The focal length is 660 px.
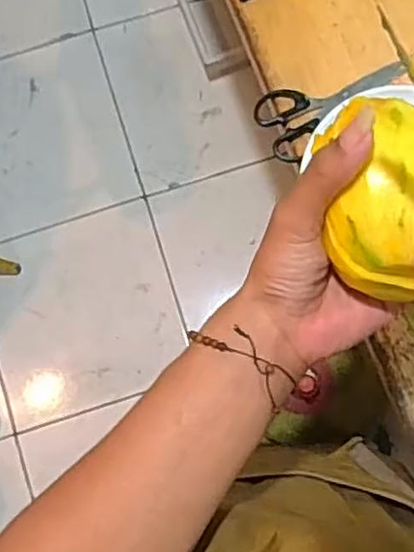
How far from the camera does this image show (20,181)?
1529 mm

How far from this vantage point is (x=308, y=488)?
491 millimetres

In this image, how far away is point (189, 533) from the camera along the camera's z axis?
1.175ft

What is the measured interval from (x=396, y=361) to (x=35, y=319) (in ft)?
3.403

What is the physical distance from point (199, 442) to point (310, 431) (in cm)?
57.7

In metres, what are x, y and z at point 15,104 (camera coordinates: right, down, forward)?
(-0.417, -0.378, 1.549)

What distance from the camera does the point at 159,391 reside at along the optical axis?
366 mm

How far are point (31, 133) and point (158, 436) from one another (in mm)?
1305

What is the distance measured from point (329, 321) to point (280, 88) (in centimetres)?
34.2

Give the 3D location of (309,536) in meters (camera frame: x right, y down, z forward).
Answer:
(0.057, 0.145, 0.355)

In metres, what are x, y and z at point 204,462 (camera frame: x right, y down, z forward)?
(-0.001, 0.102, 0.356)

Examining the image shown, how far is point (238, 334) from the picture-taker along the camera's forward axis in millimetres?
361

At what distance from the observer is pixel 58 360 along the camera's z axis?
4.791 feet

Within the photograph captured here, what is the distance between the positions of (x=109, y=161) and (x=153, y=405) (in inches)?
46.93

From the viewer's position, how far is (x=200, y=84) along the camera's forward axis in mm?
1481

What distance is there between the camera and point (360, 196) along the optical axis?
31.9 cm

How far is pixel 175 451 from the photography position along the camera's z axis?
1.156 ft
